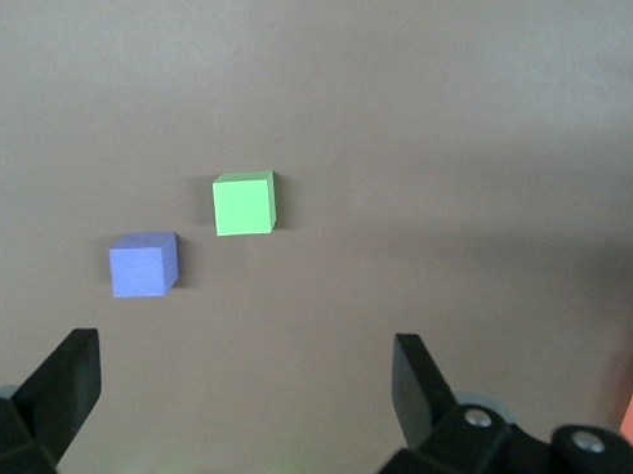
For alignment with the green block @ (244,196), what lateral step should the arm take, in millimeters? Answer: left 28 mm
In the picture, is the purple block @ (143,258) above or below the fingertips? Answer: above
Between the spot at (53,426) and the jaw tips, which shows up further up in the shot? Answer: the jaw tips
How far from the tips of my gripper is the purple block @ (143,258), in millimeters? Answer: approx. 431 mm
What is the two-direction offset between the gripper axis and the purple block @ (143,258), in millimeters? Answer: left 144 mm, down 73 mm
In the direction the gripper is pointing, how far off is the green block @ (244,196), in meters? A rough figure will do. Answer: approx. 0.38 m
